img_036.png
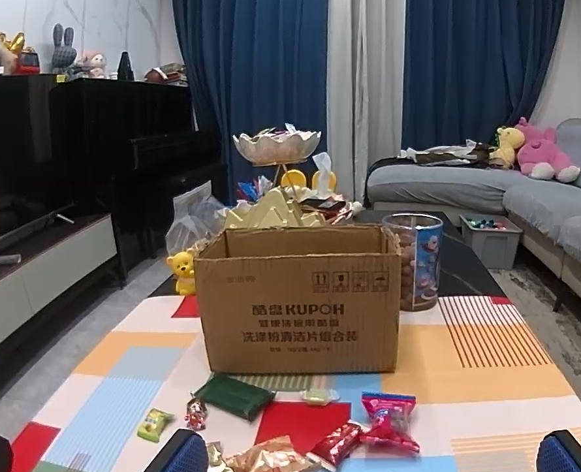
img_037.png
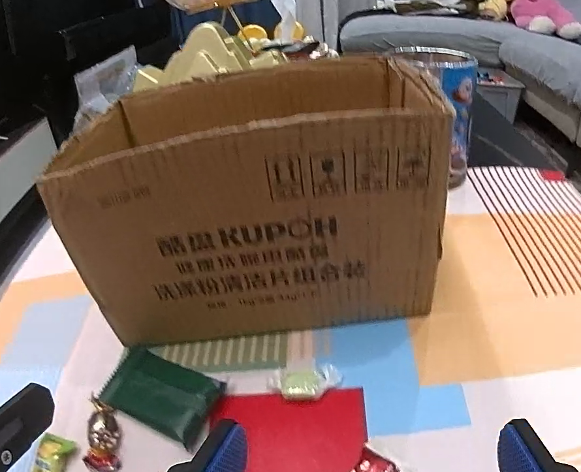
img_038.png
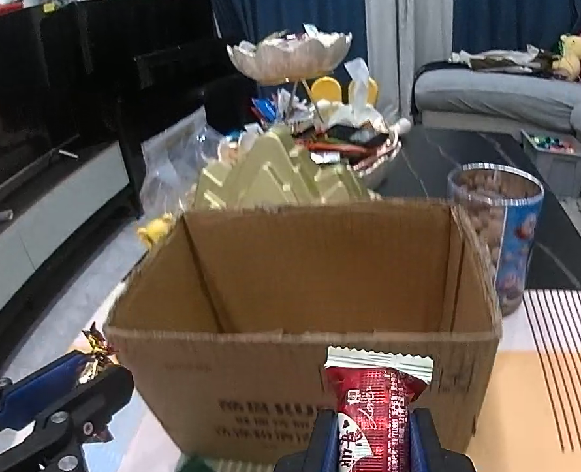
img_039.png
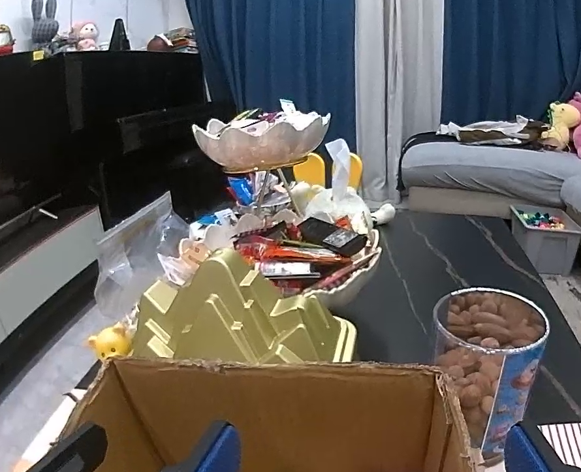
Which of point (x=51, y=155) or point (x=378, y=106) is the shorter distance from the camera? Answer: point (x=51, y=155)
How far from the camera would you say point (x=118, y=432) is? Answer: 25.2cm
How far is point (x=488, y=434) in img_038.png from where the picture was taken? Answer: 26.8cm
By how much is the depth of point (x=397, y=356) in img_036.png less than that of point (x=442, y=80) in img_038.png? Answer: 126.9cm
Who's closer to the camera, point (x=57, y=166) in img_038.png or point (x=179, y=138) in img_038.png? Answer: point (x=179, y=138) in img_038.png
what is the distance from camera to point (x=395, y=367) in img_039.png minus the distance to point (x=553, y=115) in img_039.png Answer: -178.2cm
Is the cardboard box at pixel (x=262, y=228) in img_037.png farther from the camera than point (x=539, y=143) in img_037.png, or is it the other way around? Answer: point (x=539, y=143) in img_037.png
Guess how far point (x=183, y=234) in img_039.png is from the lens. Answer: 64.6cm
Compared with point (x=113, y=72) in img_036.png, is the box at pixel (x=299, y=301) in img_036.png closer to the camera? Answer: yes
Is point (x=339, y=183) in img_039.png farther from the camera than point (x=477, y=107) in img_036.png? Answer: no
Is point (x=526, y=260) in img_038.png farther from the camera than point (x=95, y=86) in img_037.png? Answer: no
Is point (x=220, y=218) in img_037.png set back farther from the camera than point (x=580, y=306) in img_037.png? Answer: no
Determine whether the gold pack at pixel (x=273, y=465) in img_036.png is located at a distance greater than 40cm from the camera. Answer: no
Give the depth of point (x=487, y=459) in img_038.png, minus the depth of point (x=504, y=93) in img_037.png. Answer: -122.7cm
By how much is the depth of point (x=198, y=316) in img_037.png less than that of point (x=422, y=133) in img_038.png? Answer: 71.9cm
